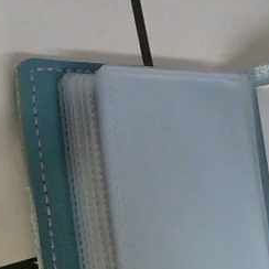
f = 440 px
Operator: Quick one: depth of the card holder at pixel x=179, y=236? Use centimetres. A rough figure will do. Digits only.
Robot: 12
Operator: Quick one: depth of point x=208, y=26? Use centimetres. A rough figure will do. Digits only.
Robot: 17
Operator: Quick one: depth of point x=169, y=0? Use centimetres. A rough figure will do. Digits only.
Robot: 16
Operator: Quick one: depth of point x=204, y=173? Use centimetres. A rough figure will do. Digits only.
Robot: 13
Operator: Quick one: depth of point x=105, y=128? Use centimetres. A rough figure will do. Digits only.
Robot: 11
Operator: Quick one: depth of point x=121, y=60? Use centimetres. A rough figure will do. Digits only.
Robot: 14
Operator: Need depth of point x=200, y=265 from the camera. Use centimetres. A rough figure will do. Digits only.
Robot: 12
